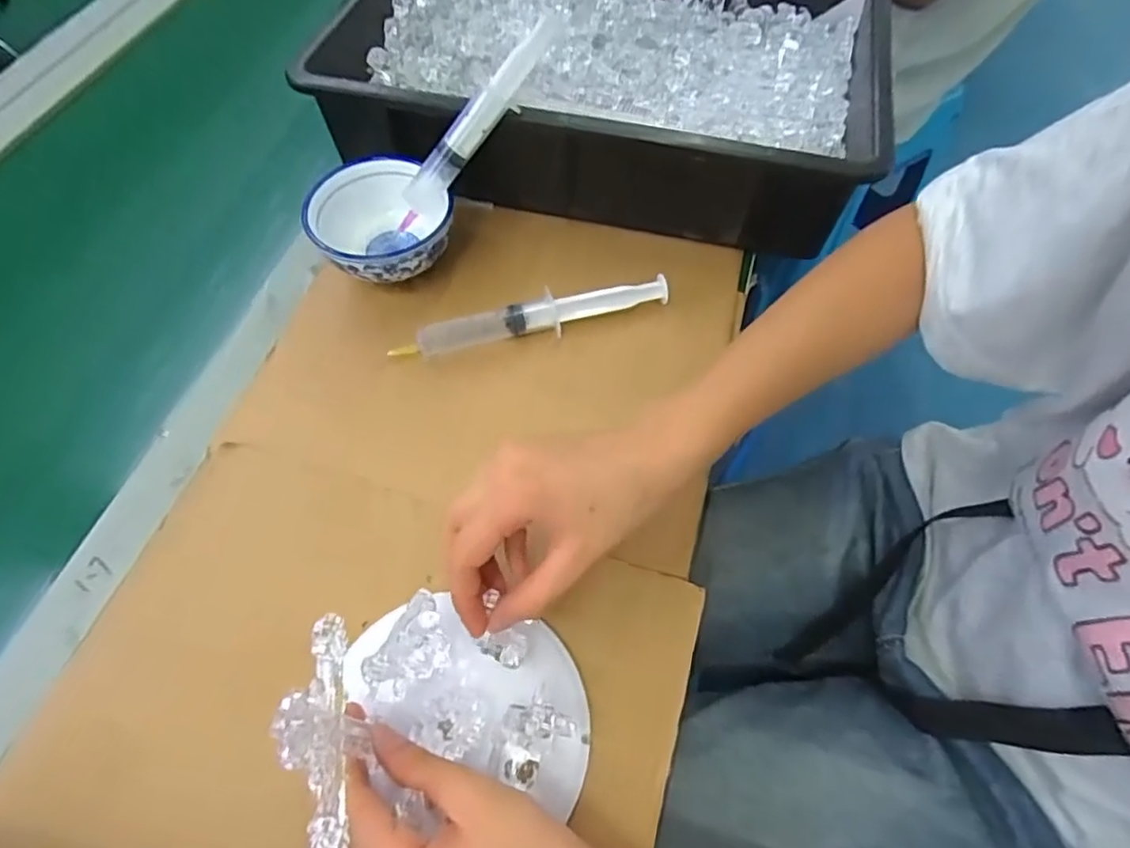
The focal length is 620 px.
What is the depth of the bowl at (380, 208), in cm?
44.1
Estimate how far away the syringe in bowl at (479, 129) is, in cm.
40.5
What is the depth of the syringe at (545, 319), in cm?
42.3
